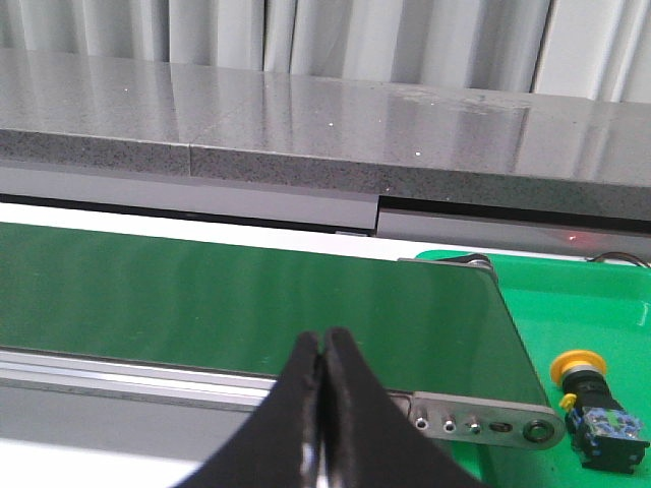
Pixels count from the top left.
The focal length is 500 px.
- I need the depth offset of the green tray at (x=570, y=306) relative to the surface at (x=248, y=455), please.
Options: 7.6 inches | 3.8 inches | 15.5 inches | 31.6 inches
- 15.5 inches
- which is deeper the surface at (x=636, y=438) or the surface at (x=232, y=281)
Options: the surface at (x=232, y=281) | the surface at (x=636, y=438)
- the surface at (x=232, y=281)
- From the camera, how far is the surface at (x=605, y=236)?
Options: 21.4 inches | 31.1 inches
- 21.4 inches
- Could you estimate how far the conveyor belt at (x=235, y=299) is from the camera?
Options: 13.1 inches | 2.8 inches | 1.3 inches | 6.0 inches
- 13.1 inches
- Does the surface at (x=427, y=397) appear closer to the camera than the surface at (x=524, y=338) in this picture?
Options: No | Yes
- Yes
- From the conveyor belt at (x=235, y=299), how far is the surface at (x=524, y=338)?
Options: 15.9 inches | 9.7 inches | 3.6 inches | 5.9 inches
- 9.7 inches
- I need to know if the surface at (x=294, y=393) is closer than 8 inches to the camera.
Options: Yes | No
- Yes
